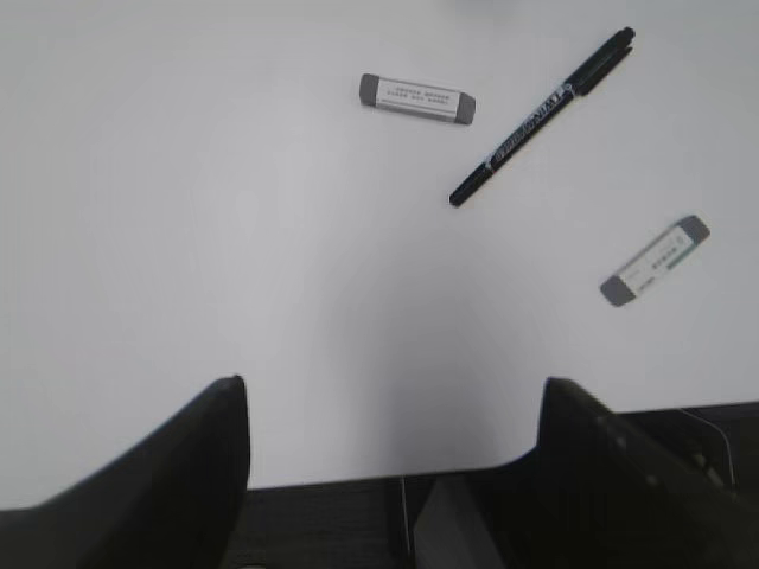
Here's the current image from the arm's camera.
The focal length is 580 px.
Question: Before I do anything, I need to know how wide the eraser @ [439, 103] is.
Answer: My estimate is 0.6 inches.

Question: Quick one: depth of the pen?
Answer: Maybe 12.8 inches.

Question: How long is the eraser @ [439, 103] from one end to the other?
Answer: Somewhere around 2.6 inches.

Question: Kindly provide the distance between the eraser @ [439, 103] and the pen @ [614, 50].
Answer: Roughly 4.0 inches in a straight line.

Question: Estimate the camera's range to the eraser @ [439, 103].
Answer: Roughly 12.7 inches from the viewpoint.

